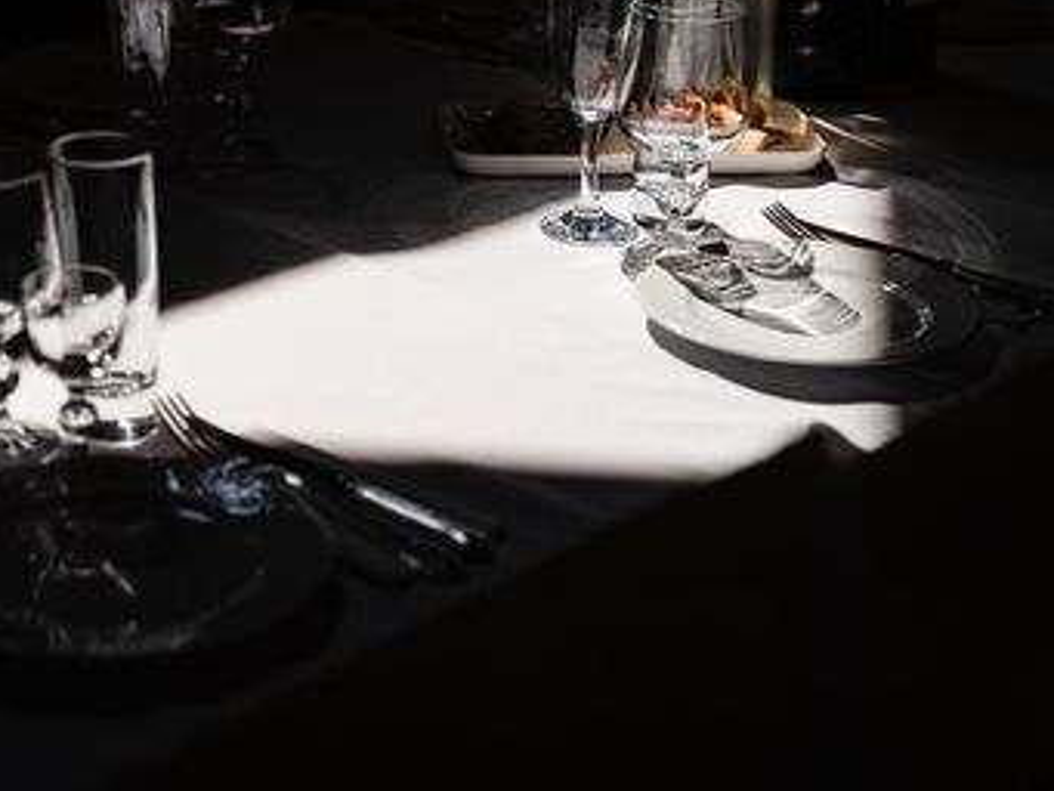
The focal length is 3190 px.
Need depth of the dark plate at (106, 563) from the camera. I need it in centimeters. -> 170 centimetres.
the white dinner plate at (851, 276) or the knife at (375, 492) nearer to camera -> The knife.
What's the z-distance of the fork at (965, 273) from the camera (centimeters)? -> 211 centimetres.
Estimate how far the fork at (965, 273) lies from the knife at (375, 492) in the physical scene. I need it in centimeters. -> 53 centimetres.
